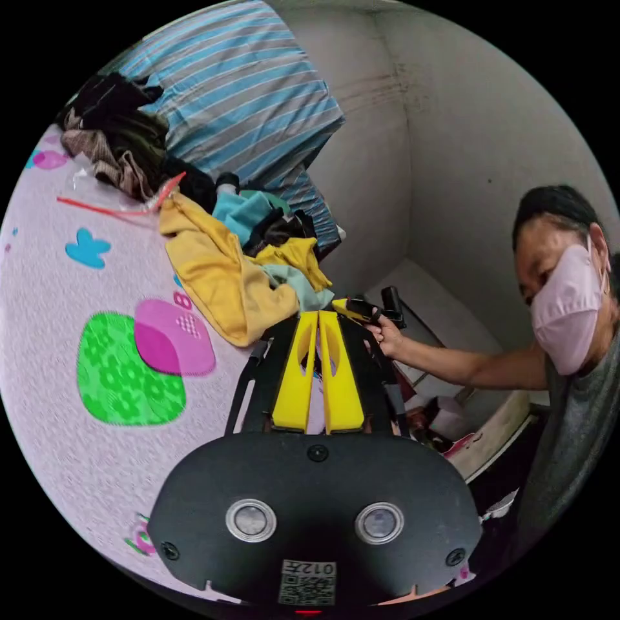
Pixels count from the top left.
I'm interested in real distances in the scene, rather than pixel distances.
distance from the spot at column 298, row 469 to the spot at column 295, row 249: 543 mm
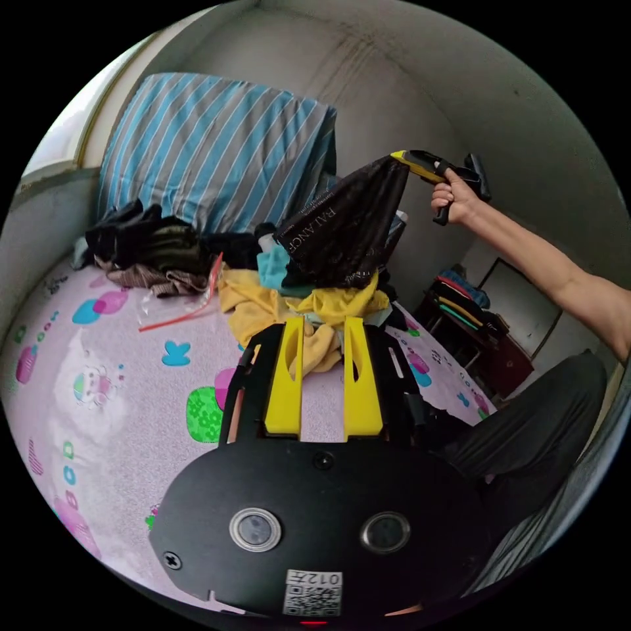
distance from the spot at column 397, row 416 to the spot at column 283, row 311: 495 mm
